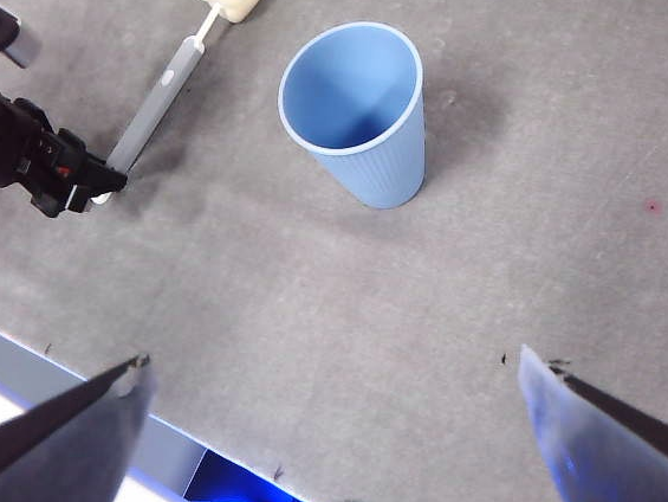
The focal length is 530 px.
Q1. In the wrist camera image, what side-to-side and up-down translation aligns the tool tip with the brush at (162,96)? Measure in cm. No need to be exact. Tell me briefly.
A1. 15 centimeters to the left and 4 centimeters up to line up with the brush at (162,96).

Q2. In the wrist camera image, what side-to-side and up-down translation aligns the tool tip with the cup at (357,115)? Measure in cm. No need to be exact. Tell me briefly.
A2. 1 centimeter to the right and 4 centimeters up to line up with the cup at (357,115).

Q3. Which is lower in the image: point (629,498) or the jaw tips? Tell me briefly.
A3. Point (629,498) is lower in the image.

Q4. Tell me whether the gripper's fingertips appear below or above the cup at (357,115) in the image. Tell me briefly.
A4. The gripper's fingertips appear below the cup at (357,115) in the image.

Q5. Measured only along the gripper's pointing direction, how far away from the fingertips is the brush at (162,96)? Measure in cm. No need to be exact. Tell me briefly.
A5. Around 37 centimeters to go.

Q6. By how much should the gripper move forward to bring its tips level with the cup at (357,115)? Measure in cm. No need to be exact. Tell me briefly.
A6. That'd be 27 centimeters.

